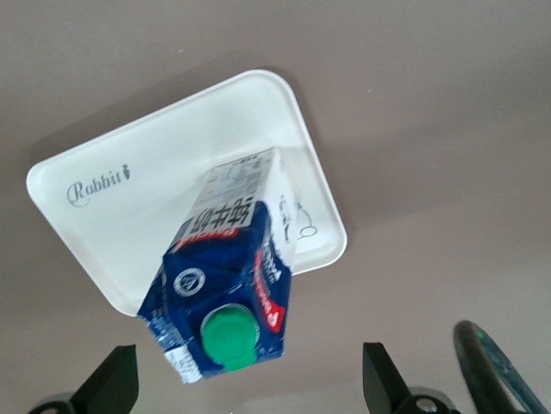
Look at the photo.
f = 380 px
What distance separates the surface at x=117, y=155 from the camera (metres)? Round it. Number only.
0.39

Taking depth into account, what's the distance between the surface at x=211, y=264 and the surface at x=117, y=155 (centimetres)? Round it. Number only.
22

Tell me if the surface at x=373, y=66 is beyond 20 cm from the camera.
Yes

